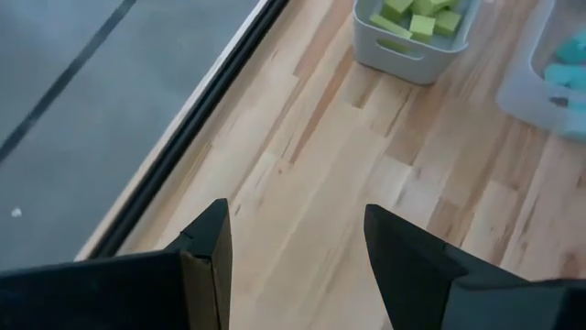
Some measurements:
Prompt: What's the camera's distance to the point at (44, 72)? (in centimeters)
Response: Maybe 155.5 centimeters.

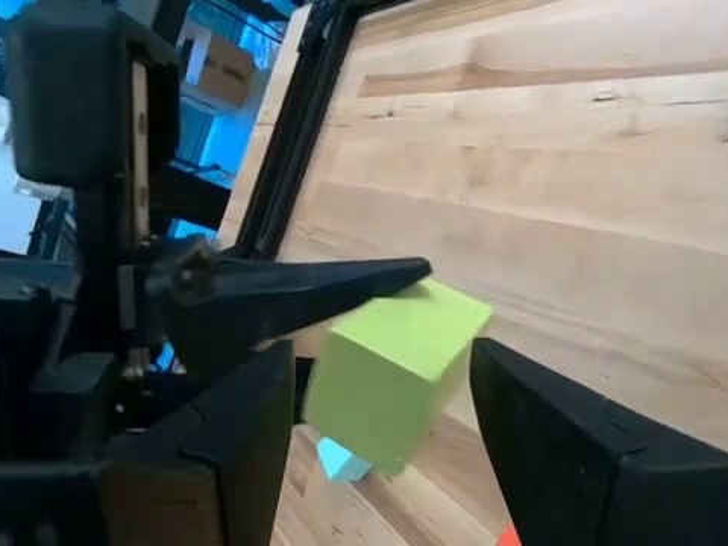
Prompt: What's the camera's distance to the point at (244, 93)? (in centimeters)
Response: Maybe 300.0 centimeters.

